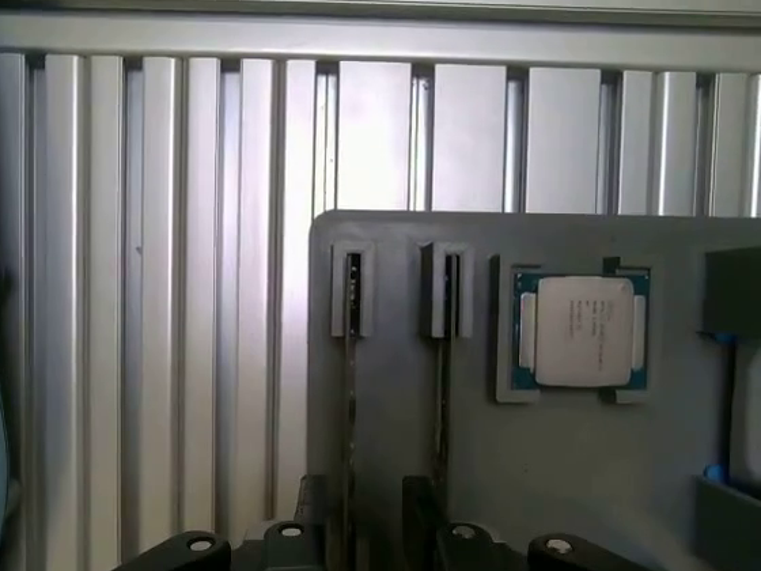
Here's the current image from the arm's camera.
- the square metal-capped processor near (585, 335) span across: 3.8 cm.
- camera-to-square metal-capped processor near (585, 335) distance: 20.4 cm.
